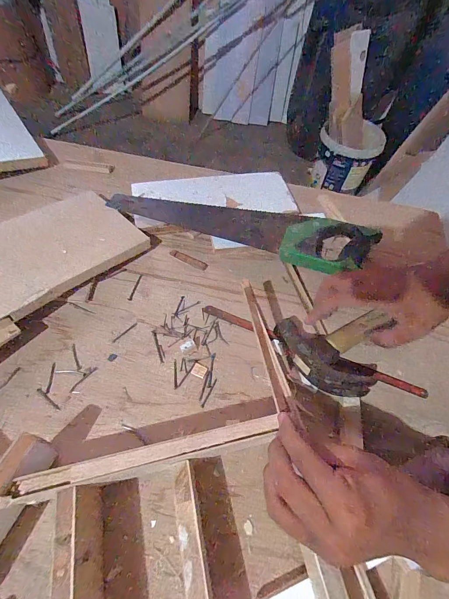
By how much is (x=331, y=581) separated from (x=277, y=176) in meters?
0.580

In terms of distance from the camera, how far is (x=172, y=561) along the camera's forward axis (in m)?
0.286

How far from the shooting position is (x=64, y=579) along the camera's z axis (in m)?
0.231

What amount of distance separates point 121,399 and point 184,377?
0.078m

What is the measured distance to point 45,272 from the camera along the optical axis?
1.328 feet

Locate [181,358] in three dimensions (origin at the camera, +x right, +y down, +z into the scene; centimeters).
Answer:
(-5.6, 7.7, 39.4)

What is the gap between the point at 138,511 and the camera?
0.303 m

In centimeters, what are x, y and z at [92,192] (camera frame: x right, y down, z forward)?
(-23.2, -18.8, 53.4)

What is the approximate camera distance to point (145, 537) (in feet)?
0.964

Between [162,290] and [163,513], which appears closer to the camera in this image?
[163,513]

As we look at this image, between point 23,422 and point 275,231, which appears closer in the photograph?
point 23,422

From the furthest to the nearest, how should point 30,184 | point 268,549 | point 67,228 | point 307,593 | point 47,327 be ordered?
1. point 30,184
2. point 67,228
3. point 47,327
4. point 268,549
5. point 307,593

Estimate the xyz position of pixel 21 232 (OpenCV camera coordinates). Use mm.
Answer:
(-300, -99, 447)

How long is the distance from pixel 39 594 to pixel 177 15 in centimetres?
61.4

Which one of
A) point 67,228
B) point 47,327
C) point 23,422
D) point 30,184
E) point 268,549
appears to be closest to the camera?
point 268,549

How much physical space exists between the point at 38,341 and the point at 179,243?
247 millimetres

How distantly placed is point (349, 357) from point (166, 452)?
0.270 m

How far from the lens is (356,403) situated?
1.184 ft

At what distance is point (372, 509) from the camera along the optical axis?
21.3 centimetres

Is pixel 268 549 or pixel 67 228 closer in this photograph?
pixel 268 549

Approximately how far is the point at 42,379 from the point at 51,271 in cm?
14.0

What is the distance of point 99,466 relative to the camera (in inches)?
10.69

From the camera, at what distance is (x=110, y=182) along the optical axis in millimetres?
564
